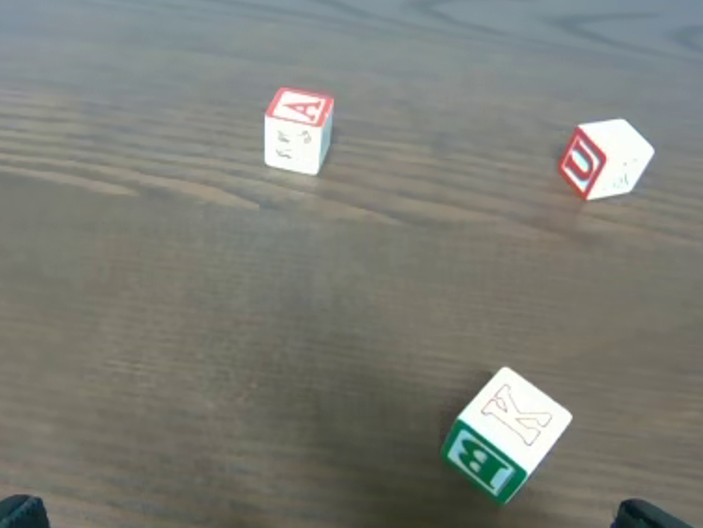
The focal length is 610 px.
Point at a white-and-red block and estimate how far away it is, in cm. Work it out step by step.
Position in the image: (606, 157)
Endpoints: (576, 130), (633, 187)
Span in the image = sqrt((633 - 576)^2 + (187 - 130)^2) = 81 px
Real span: about 4.5 cm
Depth = focal length * real span / span in the image = 610 * 4.5 / 81 = 33.9 cm
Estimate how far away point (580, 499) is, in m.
0.223
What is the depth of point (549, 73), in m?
0.414
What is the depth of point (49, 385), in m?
0.235
